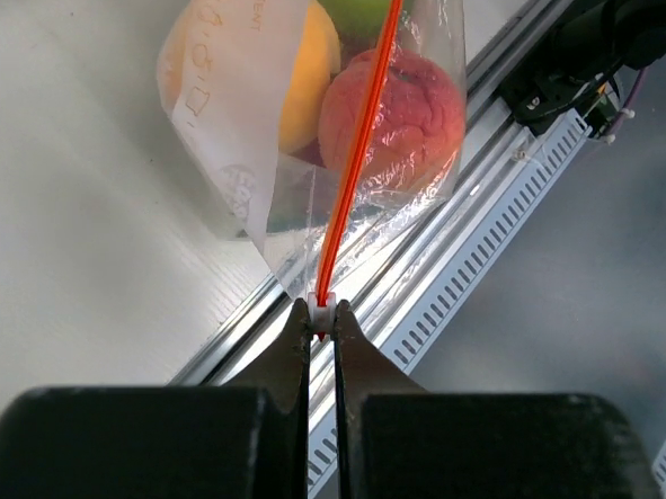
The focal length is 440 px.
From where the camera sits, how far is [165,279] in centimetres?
33.2

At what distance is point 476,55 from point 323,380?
1.479 feet

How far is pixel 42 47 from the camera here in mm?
307

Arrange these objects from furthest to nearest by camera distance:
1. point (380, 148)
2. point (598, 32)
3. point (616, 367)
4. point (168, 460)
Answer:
1. point (616, 367)
2. point (598, 32)
3. point (380, 148)
4. point (168, 460)

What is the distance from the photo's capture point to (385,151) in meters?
0.173

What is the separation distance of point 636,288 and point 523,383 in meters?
0.200

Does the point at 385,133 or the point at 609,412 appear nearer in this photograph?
the point at 609,412

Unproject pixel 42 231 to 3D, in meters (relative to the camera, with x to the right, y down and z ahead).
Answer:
(-0.203, -0.013, 0.304)

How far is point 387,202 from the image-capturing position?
0.176 m

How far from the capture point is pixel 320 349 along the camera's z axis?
0.329 ft

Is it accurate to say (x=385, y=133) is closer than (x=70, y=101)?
Yes

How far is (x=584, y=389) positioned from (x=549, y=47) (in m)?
0.374

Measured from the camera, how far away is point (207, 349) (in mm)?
342

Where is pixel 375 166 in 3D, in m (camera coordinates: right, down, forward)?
(0.017, -0.032, 0.172)

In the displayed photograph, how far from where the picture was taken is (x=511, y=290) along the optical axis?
453mm

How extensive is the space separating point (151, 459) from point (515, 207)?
477 mm

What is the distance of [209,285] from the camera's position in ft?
1.128

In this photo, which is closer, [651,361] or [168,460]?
[168,460]

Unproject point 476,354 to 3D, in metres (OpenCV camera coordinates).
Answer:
(0.142, 0.104, 0.434)

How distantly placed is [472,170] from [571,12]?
226mm

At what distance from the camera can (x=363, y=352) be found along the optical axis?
0.099 m

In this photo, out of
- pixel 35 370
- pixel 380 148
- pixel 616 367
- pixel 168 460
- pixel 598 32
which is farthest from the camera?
pixel 616 367

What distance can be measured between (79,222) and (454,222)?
0.323 m
